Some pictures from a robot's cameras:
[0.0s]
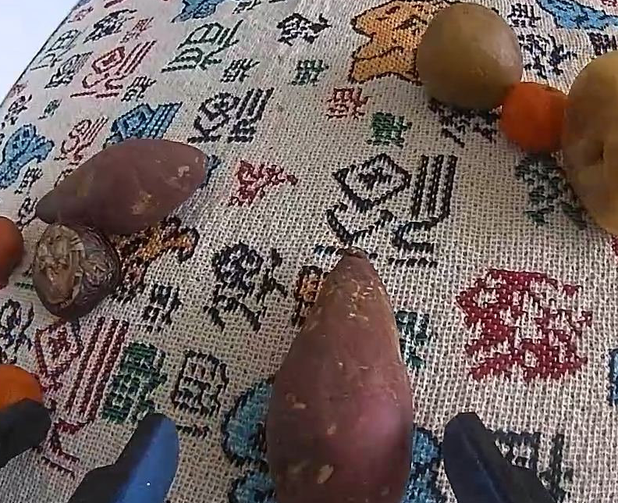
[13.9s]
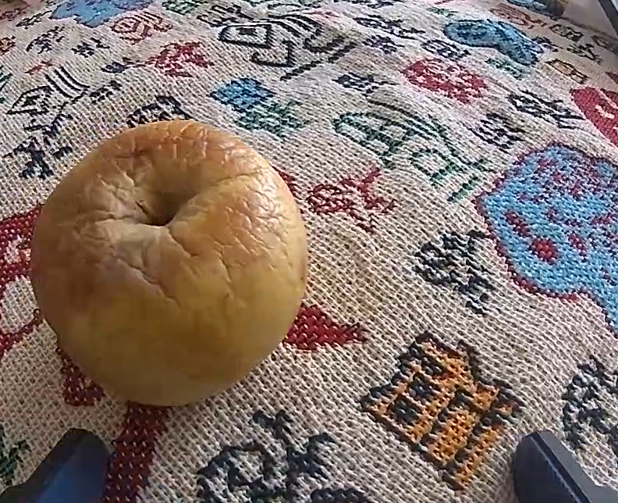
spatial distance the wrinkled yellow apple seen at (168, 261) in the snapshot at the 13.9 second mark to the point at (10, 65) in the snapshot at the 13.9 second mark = 27 cm
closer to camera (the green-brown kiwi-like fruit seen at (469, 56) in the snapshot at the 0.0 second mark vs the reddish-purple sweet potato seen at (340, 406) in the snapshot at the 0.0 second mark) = The reddish-purple sweet potato
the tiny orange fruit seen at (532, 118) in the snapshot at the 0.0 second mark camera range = 17 cm
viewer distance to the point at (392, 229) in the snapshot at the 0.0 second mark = 18 cm
